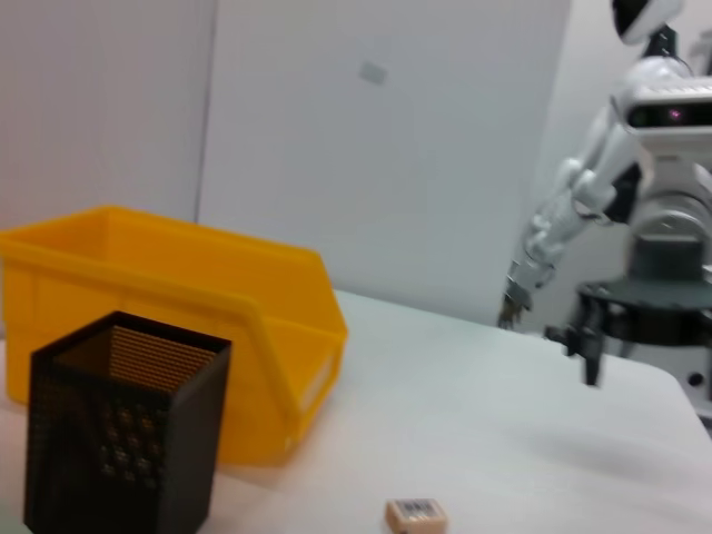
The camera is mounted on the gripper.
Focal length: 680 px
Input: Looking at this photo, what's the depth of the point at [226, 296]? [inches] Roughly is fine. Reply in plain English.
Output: About 16 inches.
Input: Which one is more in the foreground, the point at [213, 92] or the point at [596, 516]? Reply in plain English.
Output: Looks like the point at [596, 516].
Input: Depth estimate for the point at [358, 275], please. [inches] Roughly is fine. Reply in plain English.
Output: Roughly 34 inches from the viewpoint.
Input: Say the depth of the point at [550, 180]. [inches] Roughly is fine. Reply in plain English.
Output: The depth is 101 inches.
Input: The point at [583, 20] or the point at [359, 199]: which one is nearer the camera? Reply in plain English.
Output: It's the point at [359, 199].
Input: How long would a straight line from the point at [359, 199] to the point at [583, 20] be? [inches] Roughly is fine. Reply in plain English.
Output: approx 77 inches
